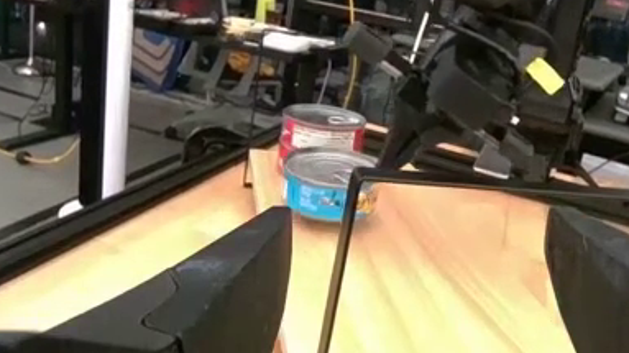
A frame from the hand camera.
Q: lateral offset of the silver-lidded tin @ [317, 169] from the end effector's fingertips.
Best guess: 5.7 centimetres to the left.

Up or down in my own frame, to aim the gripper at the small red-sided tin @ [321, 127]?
Go down.

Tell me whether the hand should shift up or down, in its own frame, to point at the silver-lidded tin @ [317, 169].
Move down.

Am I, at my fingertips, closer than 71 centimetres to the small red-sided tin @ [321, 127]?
Yes.

